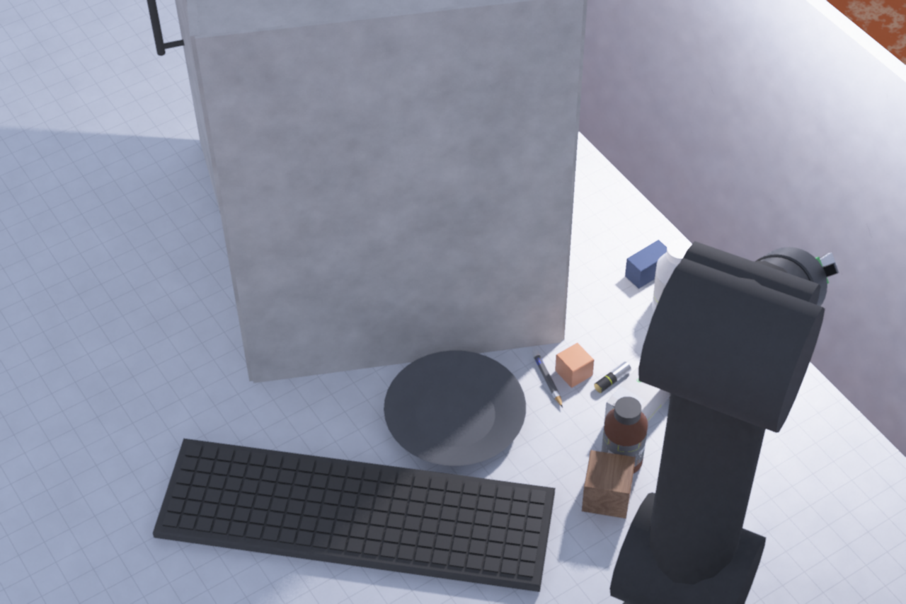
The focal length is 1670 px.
[request] Depth reading at pixel 793,354 in meters? Just the number.
[reply] 1.29
[request] Would you say the keyboard @ 358,514 sits under 3 m away from the camera? Answer yes or no.
[reply] Yes
[request] The keyboard @ 358,514 to the cube @ 574,365, how far in meters? Just the number.
[reply] 0.32
[request] Relative to the camera, is the cube @ 574,365 farther off than pixel 836,174? Answer yes or no.
[reply] No
[request] Find the depth of the block @ 644,264. Report lengths in meters. Just the number.
[reply] 2.07
[request] Can you tell me which is farther away, pixel 330,525 or pixel 778,33?
[reply] pixel 778,33
[request] How far is the plate @ 454,407 to pixel 432,317 in meters? Just the number.
[reply] 0.11
[request] distance the block @ 644,264 and pixel 836,174
Report lengths in meters. Just the number.
[reply] 0.37
